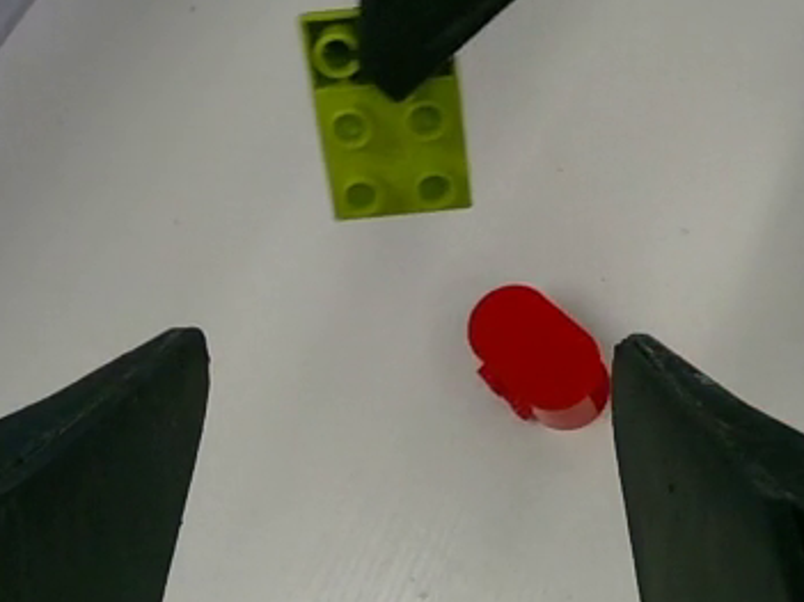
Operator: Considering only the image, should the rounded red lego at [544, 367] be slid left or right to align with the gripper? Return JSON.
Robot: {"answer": "left"}
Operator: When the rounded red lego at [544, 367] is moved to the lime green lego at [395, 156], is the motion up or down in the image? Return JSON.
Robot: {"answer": "up"}
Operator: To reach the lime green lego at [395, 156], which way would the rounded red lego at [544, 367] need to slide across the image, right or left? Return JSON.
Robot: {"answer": "left"}
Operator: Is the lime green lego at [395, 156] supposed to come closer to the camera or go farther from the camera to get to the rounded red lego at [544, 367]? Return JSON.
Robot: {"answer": "farther"}
